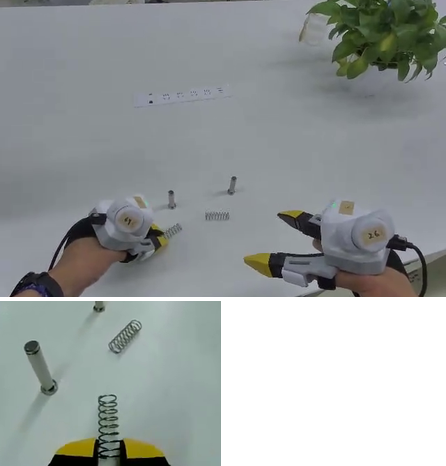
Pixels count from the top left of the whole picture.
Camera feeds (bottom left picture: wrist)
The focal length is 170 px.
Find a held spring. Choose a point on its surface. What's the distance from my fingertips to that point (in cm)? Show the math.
Where the fingertips would meet: pixel (117, 441), depth ~ 11.6 cm
Held spring: pixel (109, 420), depth ~ 13.8 cm
Forward = object depth - fingertip depth = 13.8 - 11.6 = 2.2 cm
Right of the fingertips ~ -0.6 cm
Down from the fingertips ~ -0.9 cm
Distance = sqrt(forward**2 + right**2 + down**2) = sqrt(2.2**2 + (-0.6)**2 + (-0.9)**2) = 2.5 cm
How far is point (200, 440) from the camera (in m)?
0.127
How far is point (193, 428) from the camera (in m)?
0.134
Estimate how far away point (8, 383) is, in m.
0.153
